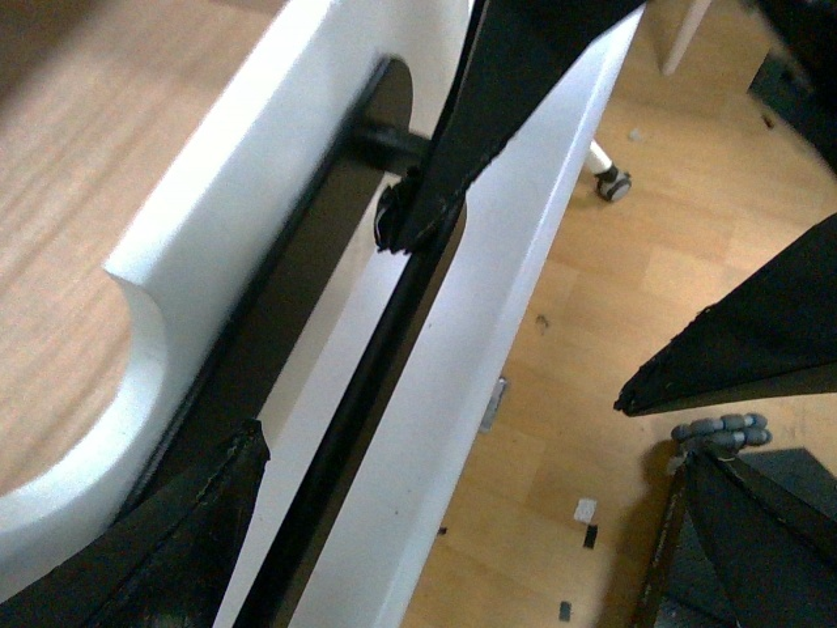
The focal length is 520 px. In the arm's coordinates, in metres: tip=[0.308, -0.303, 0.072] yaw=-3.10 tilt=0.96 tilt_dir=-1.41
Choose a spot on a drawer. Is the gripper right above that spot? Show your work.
Drawer: pixel (510, 301)
Where the gripper would land: (502, 546)
Offset right in the image: about 0.015 m
Offset up in the image: about 0.105 m
Image right, in the arm's axes = (cos(yaw), sin(yaw)) = (cos(-3.10), sin(-3.10)) = (-0.999, -0.042)
Image up, in the arm's axes = (-sin(yaw), cos(yaw)) = (0.042, -0.999)
Move = offset right * image right + offset up * image up = 0.015 * (-0.999, -0.042) + 0.105 * (0.042, -0.999) = (-0.011, -0.106) m
Goal = tip + move = (0.308, -0.303) + (-0.011, -0.106) = (0.297, -0.409) m
Distance to move = sqrt((-0.011)^2 + (-0.106)^2) = 0.107 m
Lined up (within 0.02 m)? 0.107 >= 0.02, so no
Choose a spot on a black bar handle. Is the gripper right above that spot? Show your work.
Black bar handle: pixel (360, 419)
Where the gripper would land: (502, 546)
Offset right in the image: about -0.022 m
Offset up in the image: about 0.003 m
Image right, in the arm's axes = (cos(yaw), sin(yaw)) = (cos(-3.10), sin(-3.10)) = (-0.999, -0.042)
Image up, in the arm's axes = (-sin(yaw), cos(yaw)) = (0.042, -0.999)
Move = offset right * image right + offset up * image up = -0.022 * (-0.999, -0.042) + 0.003 * (0.042, -0.999) = (0.022, -0.002) m
Goal = tip + move = (0.308, -0.303) + (0.022, -0.002) = (0.330, -0.305) m
Distance to move = sqrt(0.022^2 + (-0.002)^2) = 0.022 m
Lined up (within 0.02 m)? 0.022 >= 0.02, so no
